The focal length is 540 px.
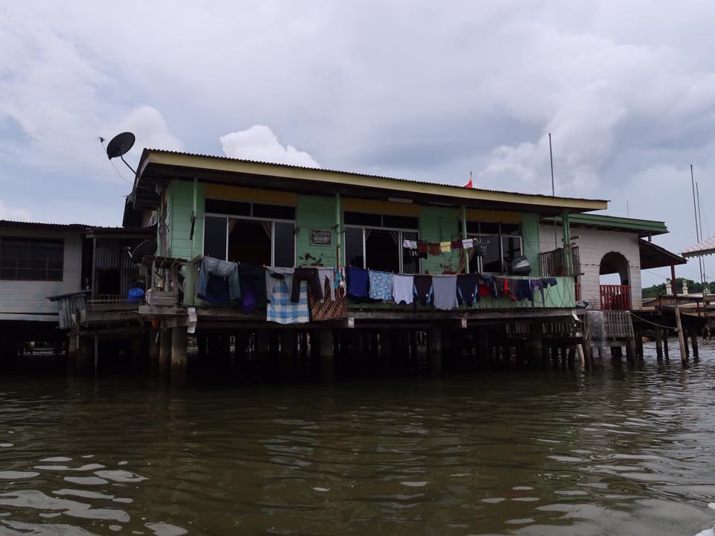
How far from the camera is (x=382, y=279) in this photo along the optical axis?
1301 centimetres

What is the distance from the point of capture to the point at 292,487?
16.1 feet

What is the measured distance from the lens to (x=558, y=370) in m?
17.3

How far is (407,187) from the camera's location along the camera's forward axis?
13820 mm

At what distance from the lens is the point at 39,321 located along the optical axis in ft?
57.1

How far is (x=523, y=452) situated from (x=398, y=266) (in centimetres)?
920

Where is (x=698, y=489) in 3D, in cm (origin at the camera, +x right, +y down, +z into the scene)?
(303, 196, 481)

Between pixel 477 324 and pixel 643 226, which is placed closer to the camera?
pixel 477 324

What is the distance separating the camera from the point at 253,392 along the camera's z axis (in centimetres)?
1157

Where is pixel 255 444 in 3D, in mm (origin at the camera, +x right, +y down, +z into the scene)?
(-1245, 2157, 6645)

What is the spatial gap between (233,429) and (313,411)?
197 centimetres

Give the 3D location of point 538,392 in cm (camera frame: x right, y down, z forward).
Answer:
(380, 261, 1137)

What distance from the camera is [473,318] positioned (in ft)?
48.6

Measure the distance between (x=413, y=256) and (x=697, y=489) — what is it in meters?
10.6

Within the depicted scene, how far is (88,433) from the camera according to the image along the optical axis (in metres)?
7.28

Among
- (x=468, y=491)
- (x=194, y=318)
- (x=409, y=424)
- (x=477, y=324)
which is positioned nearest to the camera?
(x=468, y=491)

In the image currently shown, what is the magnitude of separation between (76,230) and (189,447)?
1379 centimetres

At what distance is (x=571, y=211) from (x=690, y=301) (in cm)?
1156

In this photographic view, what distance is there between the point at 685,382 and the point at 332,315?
9095 mm

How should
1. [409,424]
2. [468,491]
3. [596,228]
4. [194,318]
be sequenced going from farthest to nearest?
[596,228] → [194,318] → [409,424] → [468,491]

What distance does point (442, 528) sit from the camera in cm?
400

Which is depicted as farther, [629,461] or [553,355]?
[553,355]

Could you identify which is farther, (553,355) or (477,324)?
(553,355)
